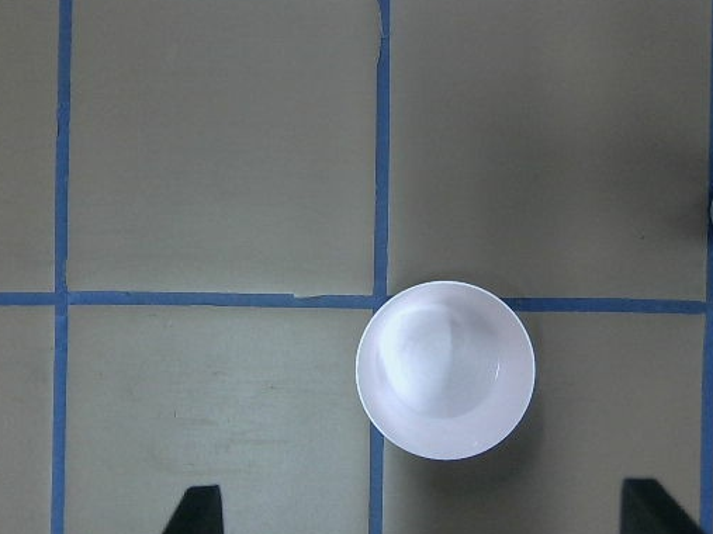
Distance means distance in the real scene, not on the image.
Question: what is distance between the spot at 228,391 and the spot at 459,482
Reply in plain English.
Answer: The direct distance between the spot at 228,391 and the spot at 459,482 works out to 7.2 inches.

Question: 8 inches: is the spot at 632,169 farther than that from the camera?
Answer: yes

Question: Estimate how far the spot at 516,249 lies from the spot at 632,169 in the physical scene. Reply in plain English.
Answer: In the real scene, the spot at 632,169 and the spot at 516,249 are separated by 4.0 inches, point to point.

